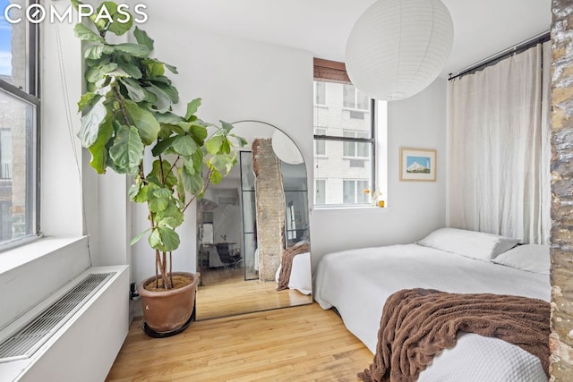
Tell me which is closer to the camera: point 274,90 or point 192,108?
point 192,108

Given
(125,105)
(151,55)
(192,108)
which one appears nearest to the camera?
(125,105)

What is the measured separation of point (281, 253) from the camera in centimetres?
249

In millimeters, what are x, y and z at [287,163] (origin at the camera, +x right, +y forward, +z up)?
(14, 2598, 279)

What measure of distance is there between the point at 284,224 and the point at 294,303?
766 millimetres

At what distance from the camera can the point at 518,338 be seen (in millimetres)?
1162

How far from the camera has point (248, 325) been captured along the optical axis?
213cm

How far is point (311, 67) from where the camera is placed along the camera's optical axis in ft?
9.04

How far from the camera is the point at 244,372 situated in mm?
1582

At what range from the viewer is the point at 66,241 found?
1549mm

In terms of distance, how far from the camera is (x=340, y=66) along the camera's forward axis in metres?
2.99

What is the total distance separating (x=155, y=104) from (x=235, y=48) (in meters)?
1.06

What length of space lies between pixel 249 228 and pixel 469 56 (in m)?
3.01

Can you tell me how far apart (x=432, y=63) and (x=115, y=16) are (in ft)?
6.22

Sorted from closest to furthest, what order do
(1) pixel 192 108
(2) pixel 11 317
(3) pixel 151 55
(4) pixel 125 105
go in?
(2) pixel 11 317
(4) pixel 125 105
(1) pixel 192 108
(3) pixel 151 55

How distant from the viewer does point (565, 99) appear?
0.71 metres

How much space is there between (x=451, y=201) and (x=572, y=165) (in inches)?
117

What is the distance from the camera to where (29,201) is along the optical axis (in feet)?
4.96

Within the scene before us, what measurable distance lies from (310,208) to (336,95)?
55.6 inches

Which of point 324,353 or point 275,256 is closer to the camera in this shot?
point 324,353

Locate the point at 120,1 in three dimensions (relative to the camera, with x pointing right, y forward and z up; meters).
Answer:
(-1.31, 2.04, 1.50)

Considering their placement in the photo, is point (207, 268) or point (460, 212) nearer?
point (207, 268)

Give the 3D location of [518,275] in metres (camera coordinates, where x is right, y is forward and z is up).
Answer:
(1.87, 2.07, -0.68)
